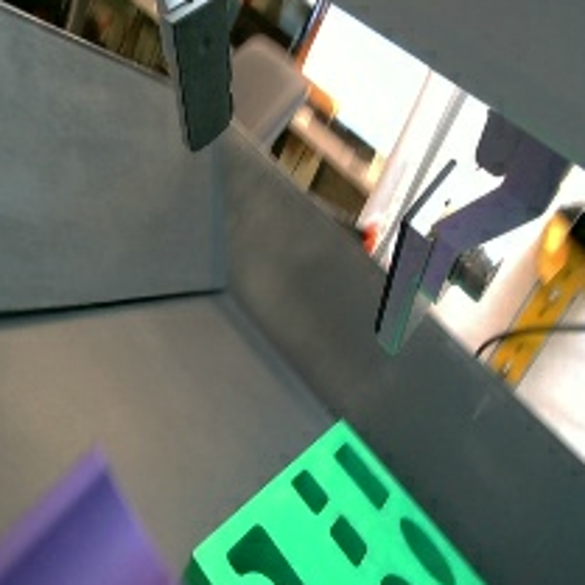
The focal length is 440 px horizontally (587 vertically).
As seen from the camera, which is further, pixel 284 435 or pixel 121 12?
pixel 121 12

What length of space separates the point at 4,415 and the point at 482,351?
1.634 feet

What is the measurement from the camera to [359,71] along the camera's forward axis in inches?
102.13

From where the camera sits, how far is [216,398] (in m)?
0.439

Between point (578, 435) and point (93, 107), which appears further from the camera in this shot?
point (578, 435)

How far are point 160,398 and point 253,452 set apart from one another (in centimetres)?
9.6

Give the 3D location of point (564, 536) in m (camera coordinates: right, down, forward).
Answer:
(0.274, 0.185, 0.449)

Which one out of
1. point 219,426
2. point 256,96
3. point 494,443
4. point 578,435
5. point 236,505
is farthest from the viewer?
point 256,96

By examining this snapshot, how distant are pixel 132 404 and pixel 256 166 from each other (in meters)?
0.327

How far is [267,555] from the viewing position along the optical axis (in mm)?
288

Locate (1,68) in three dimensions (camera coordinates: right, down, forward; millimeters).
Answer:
(-254, -147, 367)

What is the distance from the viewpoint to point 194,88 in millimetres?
147

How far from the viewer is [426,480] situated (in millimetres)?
501

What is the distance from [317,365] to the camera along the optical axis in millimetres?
558

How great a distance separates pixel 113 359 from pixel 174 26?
12.05 inches

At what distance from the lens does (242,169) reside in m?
0.618

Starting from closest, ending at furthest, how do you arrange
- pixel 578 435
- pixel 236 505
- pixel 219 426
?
pixel 236 505 < pixel 219 426 < pixel 578 435

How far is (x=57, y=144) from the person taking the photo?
40.4 centimetres

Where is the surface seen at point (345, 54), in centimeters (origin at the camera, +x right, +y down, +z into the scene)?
(31.7, -107.1, 263.5)

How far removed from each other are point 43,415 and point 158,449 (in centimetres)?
8.9

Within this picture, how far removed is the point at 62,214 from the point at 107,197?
5.6 cm

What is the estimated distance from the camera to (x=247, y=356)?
526mm

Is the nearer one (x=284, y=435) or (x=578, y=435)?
(x=284, y=435)
